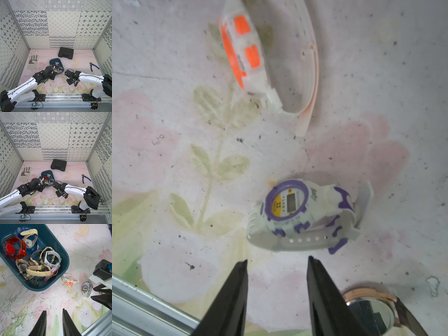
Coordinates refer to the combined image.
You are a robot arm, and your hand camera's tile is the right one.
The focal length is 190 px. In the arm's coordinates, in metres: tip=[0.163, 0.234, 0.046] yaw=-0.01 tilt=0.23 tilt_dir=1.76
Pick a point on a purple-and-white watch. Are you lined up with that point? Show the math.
Purple-and-white watch: at (287, 203)
Where the gripper would land: (279, 230)
Gap right in the image ≈ 0.005 m
Gap up in the image ≈ 0.028 m
Image right, in the arm's axes = (cos(yaw), sin(yaw)) = (cos(-0.01), sin(-0.01)) = (1.000, -0.010)
Image up, in the arm's axes = (-sin(yaw), cos(yaw)) = (0.010, 1.000)
Move = gap right × image right + gap up × image up = 0.005 × (1.000, -0.010) + 0.028 × (0.010, 1.000) = (0.005, 0.028) m
New position = tip + move = (0.163, 0.234) + (0.005, 0.028) = (0.168, 0.262) m
Distance to move = √(0.005² + 0.028²) = 0.028 m
Lined up (within 0.02 m)? 0.028 ≥ 0.02, so no
